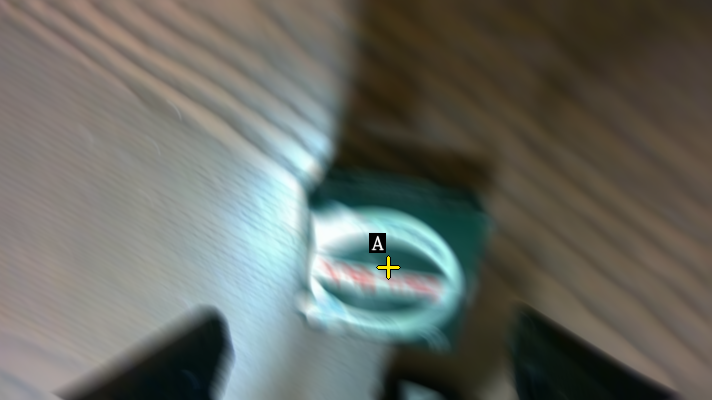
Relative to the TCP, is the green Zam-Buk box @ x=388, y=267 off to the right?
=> Yes
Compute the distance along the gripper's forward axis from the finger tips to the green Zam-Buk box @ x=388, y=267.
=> About 3.5 centimetres
